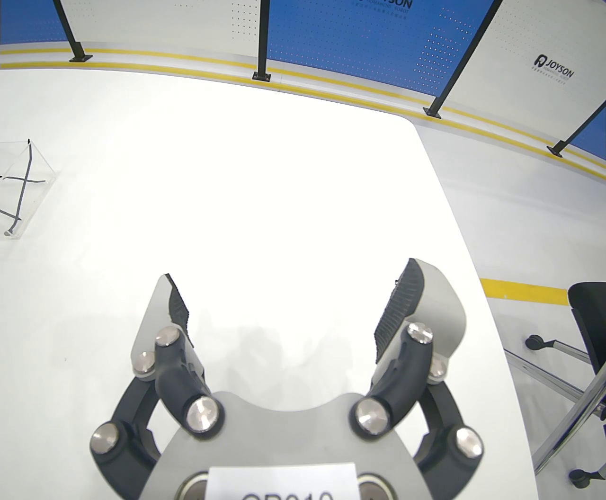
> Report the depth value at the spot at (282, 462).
It's about 50 millimeters away.
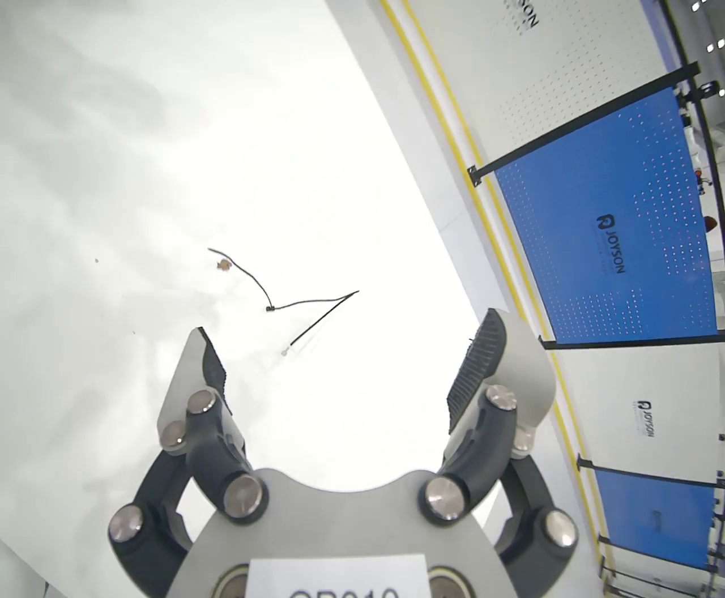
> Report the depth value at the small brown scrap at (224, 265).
It's about 271 millimeters away.
